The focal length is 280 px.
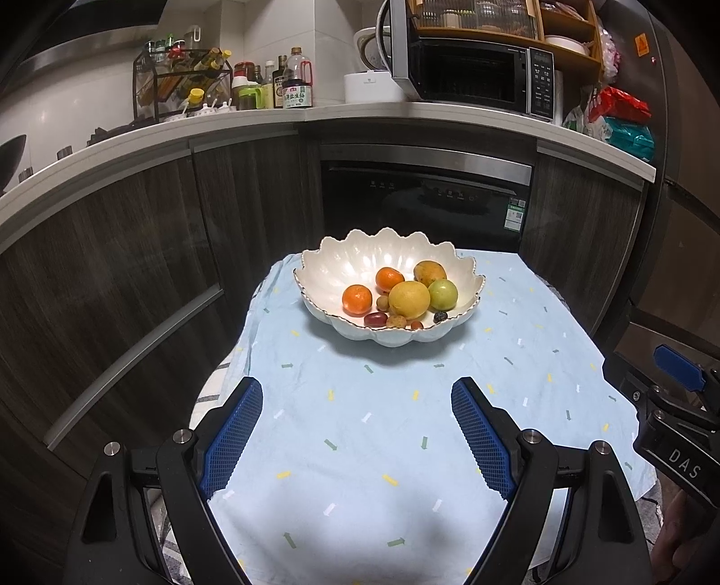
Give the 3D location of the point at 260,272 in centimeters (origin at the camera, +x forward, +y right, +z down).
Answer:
(72.2, -26.2, -9.3)

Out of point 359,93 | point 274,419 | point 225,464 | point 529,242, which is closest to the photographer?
point 225,464

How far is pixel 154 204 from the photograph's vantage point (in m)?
0.388

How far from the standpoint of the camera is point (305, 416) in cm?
27.5

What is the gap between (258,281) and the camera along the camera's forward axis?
725 millimetres

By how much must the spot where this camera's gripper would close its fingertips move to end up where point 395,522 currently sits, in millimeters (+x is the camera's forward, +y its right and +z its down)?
(51, 34, 150)

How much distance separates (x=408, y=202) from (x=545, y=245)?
0.381 metres

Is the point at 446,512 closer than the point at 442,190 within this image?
Yes

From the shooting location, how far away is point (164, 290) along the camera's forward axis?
464mm

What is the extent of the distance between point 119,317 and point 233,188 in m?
0.376

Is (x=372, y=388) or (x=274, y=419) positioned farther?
(x=372, y=388)

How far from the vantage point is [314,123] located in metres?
0.668

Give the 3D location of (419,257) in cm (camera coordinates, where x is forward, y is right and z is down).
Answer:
(49.6, 11.6, -9.0)

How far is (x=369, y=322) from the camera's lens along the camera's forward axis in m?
0.380

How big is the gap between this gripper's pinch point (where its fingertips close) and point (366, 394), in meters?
0.184

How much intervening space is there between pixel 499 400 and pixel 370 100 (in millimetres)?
957

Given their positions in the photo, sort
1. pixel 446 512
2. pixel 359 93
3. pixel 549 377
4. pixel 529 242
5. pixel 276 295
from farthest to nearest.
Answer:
1. pixel 359 93
2. pixel 529 242
3. pixel 276 295
4. pixel 549 377
5. pixel 446 512

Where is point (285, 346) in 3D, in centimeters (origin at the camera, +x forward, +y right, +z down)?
(36.1, -9.6, 5.4)

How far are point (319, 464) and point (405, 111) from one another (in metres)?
0.697

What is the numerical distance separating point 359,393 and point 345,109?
67.3cm

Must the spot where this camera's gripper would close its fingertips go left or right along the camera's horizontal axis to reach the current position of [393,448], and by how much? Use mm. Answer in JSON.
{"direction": "right", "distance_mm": 37}

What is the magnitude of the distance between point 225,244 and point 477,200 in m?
0.617

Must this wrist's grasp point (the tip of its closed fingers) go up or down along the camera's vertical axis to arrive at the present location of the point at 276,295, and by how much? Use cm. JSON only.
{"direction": "up", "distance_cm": 5.2}

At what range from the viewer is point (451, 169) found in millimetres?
590

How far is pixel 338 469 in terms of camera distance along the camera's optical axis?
0.227 metres

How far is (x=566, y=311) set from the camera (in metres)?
0.396

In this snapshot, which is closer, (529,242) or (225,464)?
(225,464)
